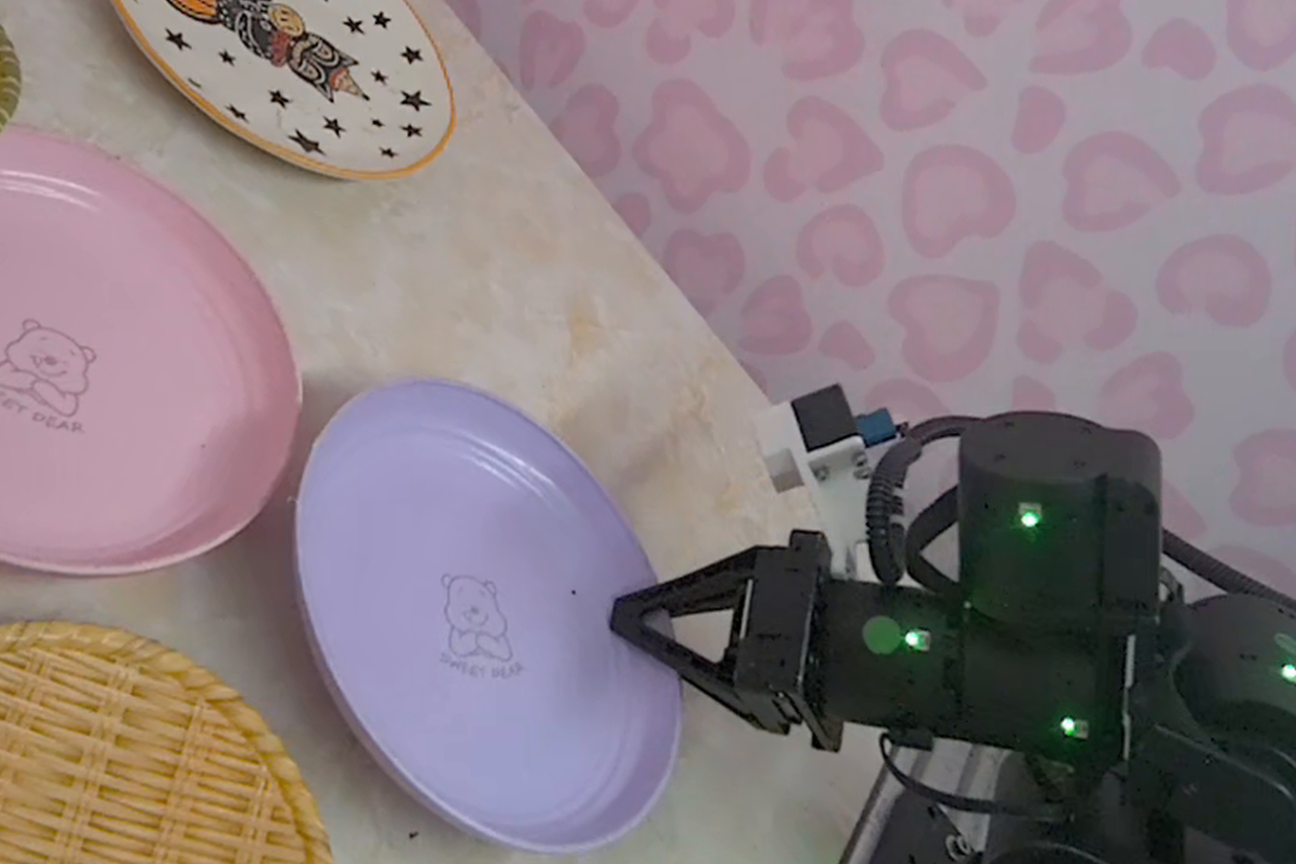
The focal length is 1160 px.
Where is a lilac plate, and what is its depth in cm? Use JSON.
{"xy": [469, 546], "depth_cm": 54.2}
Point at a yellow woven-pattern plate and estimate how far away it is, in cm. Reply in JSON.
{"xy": [44, 821], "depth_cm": 36.2}
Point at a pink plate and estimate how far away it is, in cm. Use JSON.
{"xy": [31, 346], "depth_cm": 46.1}
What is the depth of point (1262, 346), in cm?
69.6
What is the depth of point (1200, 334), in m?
0.711
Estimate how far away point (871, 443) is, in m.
0.540
